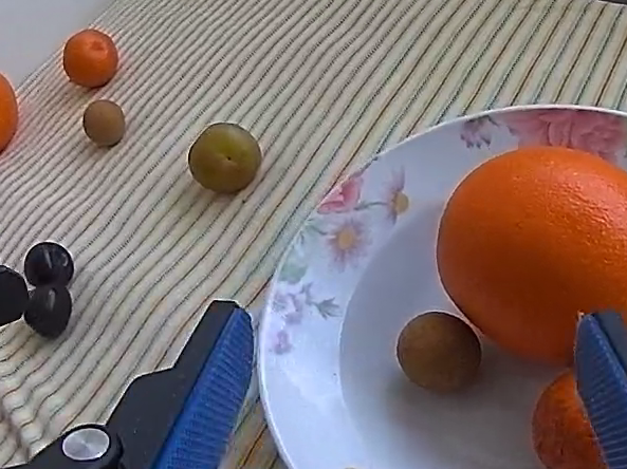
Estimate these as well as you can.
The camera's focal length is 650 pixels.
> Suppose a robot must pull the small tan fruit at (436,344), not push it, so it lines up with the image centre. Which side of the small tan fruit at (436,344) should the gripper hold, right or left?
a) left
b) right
a) left
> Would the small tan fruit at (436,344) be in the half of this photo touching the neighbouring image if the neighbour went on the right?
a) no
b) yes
b) yes
